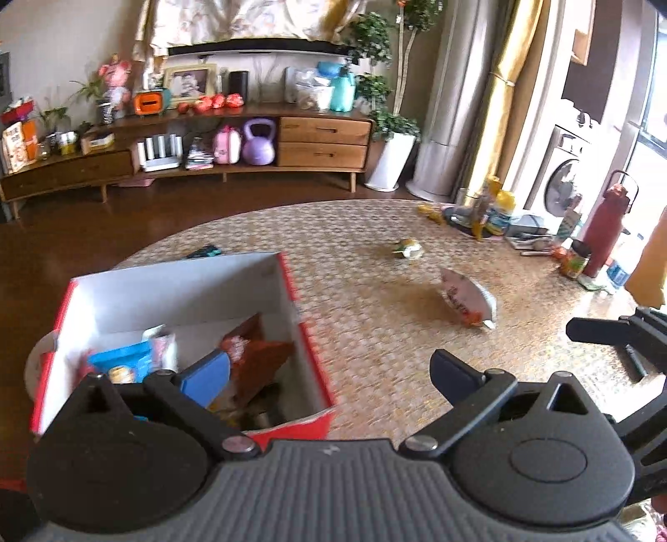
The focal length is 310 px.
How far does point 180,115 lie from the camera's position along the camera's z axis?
4.524 feet

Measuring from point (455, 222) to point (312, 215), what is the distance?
353 millimetres

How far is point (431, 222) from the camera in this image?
71.1 centimetres

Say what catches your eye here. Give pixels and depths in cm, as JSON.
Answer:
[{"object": "red snack box", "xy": [310, 355], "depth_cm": 27.0}, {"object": "blue cookie packet", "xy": [124, 365], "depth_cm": 24.6}]

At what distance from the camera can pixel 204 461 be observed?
0.165 ft

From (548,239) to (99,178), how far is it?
2137mm

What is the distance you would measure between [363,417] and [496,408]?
292 millimetres

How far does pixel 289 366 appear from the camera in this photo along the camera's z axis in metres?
0.357

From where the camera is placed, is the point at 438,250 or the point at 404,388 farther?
the point at 438,250

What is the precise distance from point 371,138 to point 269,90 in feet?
2.335

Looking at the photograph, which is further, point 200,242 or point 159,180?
point 159,180

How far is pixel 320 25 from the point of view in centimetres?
134.0

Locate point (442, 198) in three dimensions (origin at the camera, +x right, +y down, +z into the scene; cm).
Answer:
(73.3, -51.6, 190.2)

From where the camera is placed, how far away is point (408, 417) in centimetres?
34.0

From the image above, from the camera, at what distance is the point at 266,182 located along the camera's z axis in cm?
183.1

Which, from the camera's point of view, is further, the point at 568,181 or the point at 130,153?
the point at 568,181

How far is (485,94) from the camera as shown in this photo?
1.428m

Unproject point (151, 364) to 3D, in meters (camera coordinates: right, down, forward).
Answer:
(-0.182, 0.088, 0.273)
